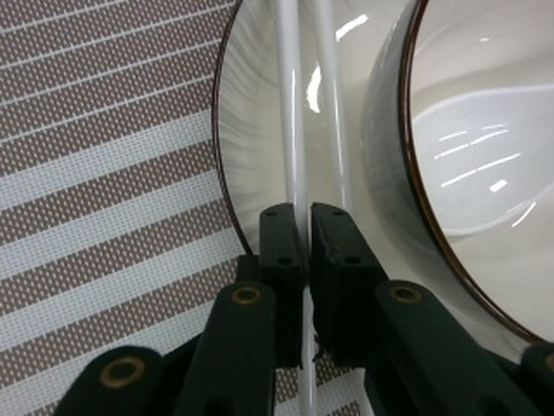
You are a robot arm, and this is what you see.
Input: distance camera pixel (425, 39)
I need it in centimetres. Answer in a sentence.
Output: From the lens, pixel (425, 39) is about 11.7 cm away.
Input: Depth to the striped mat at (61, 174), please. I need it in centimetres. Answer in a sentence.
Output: The striped mat at (61, 174) has a depth from the camera of 13.2 cm.
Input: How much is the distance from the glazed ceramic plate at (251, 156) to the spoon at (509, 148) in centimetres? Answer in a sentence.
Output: Measured in 3D, the distance from the glazed ceramic plate at (251, 156) to the spoon at (509, 148) is 7.9 cm.
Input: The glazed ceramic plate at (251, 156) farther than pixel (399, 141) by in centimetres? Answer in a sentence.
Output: From the camera, the glazed ceramic plate at (251, 156) is more distant than pixel (399, 141) by 4.3 cm.
